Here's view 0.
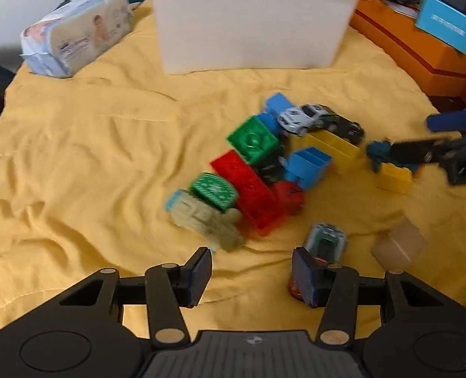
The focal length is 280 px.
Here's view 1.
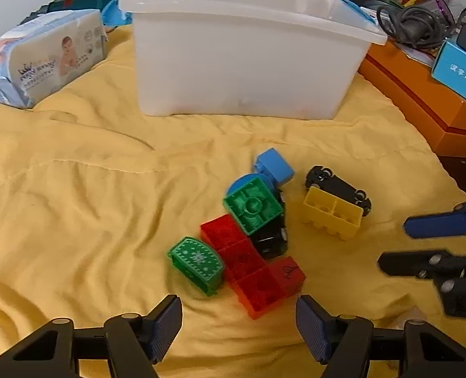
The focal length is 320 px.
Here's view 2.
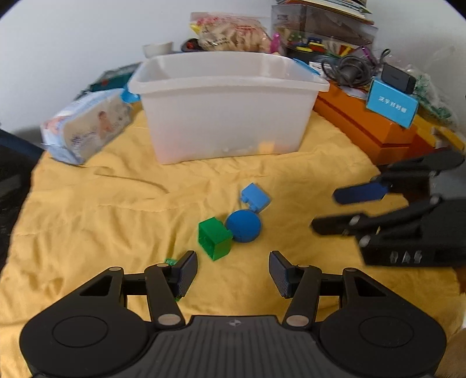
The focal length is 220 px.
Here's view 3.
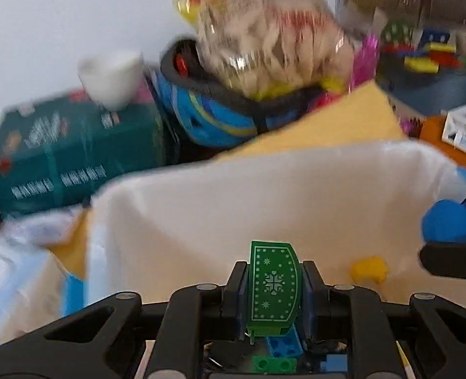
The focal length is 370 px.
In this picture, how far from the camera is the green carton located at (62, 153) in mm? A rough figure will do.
430mm
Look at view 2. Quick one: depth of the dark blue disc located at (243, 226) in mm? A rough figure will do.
243mm
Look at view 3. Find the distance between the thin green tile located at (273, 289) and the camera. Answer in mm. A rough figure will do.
134mm
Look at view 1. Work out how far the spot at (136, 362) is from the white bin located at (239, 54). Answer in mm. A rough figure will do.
293mm
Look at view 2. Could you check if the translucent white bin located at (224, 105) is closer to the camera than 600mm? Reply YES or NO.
YES
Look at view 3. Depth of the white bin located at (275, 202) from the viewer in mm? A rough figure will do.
287mm
